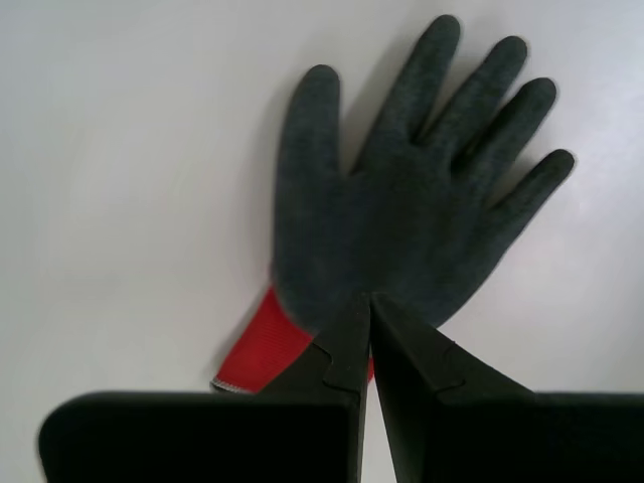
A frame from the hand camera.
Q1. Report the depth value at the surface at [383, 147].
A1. 19.3 cm

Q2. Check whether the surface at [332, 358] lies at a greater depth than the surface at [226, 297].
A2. no

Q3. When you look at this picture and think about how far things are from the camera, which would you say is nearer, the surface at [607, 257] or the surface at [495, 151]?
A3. the surface at [495, 151]

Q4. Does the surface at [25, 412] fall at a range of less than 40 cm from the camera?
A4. yes

